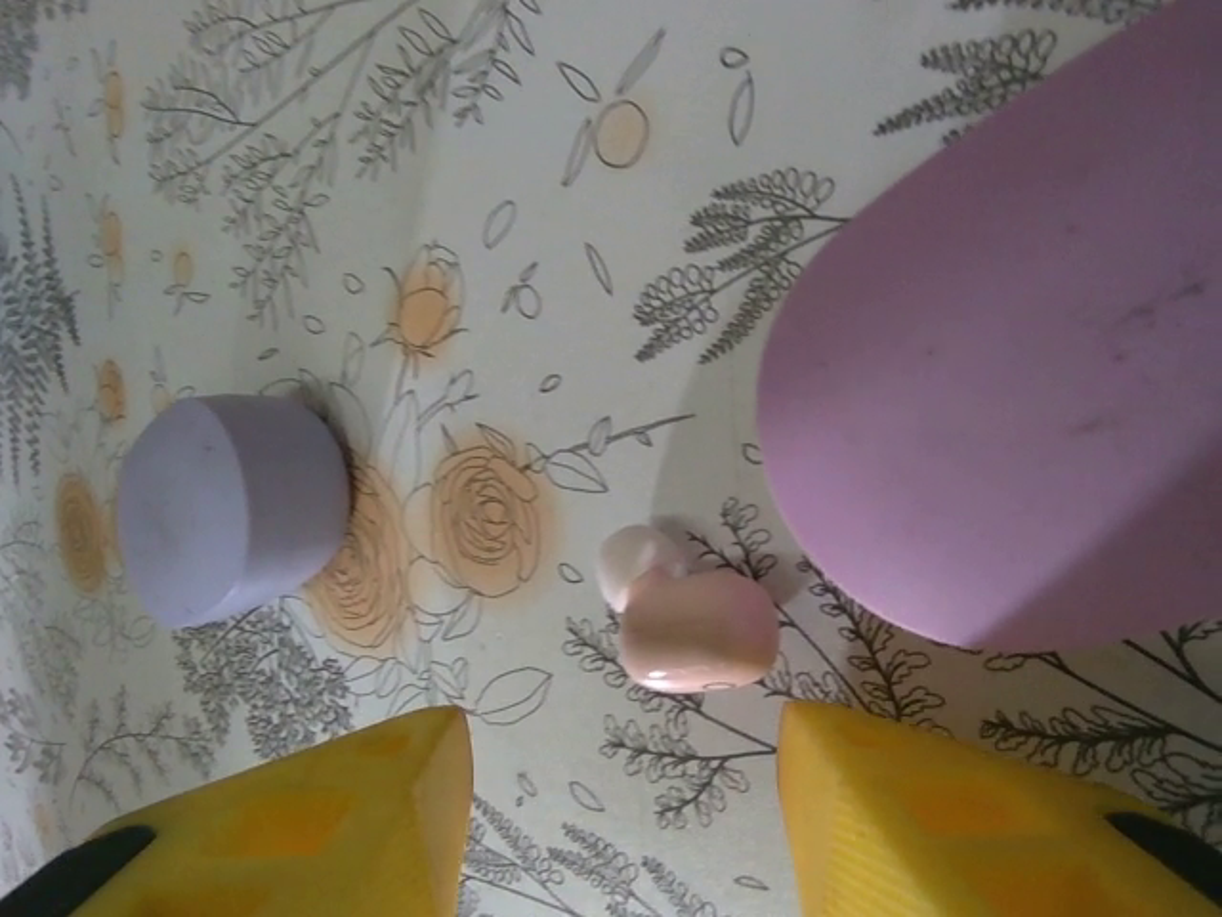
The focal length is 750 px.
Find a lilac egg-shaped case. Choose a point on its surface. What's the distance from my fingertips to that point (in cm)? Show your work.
Where the fingertips would meet: pixel (626, 742), depth ≈ 9.3 cm
Lilac egg-shaped case: pixel (1012, 363), depth ≈ 5.6 cm
Forward = object depth − fingertip depth = 5.6 − 9.3 = -3.7 cm
Right of the fingertips ≈ 2.9 cm
Down from the fingertips ≈ -4.3 cm
Straight-line distance = √(forward² + right² + down²) = √((-3.7)² + 2.9² + (-4.3)²) = 6.4 cm
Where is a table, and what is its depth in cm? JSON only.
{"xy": [573, 191], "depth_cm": 11.0}
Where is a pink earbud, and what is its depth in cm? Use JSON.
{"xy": [688, 623], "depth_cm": 9.1}
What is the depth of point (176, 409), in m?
0.14
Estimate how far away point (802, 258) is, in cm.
9.1
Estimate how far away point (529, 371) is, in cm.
11.9
